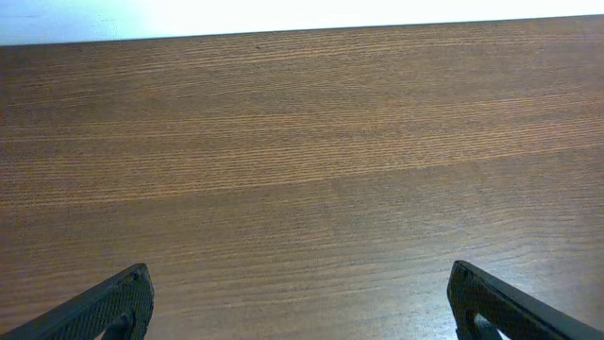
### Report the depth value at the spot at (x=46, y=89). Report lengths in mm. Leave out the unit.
269

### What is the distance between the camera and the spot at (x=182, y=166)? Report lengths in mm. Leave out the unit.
274

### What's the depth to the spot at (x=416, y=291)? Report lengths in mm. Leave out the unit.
284

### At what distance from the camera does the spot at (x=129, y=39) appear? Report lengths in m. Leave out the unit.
0.284

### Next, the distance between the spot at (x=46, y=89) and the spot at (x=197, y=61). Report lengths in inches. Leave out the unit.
5.2

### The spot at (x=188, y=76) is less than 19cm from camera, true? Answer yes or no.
no

